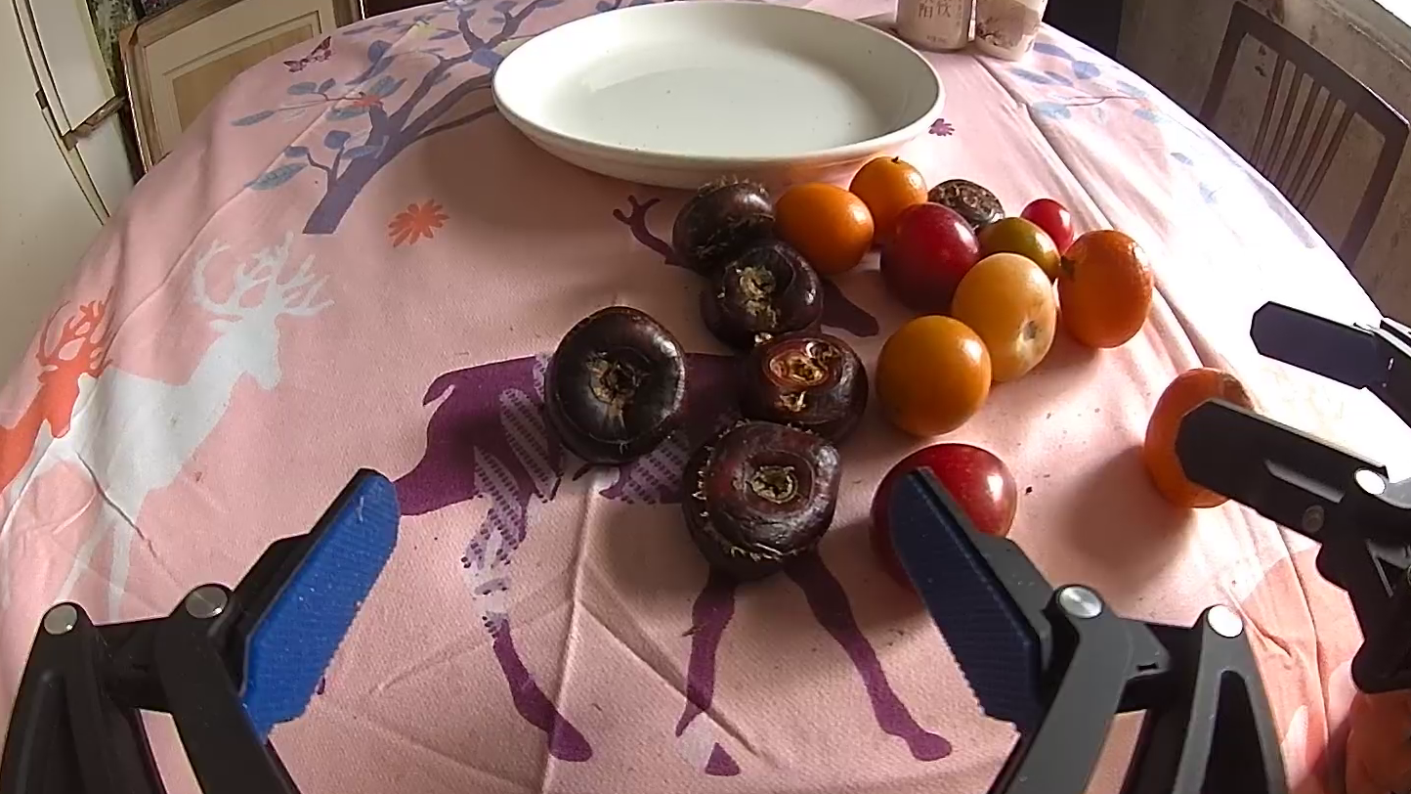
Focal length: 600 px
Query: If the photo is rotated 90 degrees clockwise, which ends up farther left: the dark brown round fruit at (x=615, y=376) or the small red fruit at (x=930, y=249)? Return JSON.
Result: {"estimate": "the dark brown round fruit"}
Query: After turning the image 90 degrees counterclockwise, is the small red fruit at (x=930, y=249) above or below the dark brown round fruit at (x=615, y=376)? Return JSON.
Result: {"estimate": "above"}
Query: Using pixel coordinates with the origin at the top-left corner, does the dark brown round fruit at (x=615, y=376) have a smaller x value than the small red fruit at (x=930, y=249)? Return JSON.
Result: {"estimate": "yes"}
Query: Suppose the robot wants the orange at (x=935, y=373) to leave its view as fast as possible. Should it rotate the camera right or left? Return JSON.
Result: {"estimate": "left"}
